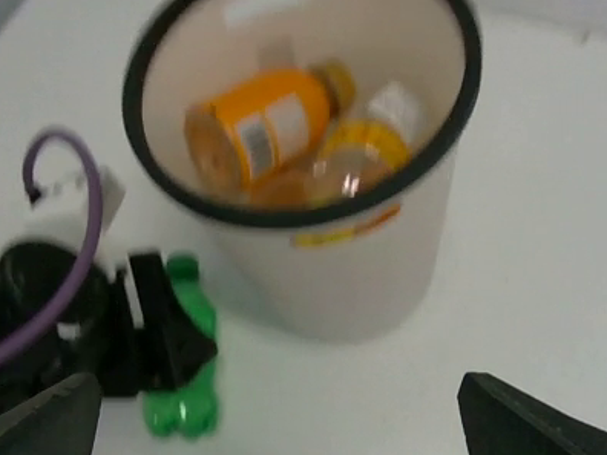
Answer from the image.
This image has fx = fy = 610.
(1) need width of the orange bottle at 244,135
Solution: 0.06 m
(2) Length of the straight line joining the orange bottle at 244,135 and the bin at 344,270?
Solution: 0.10 m
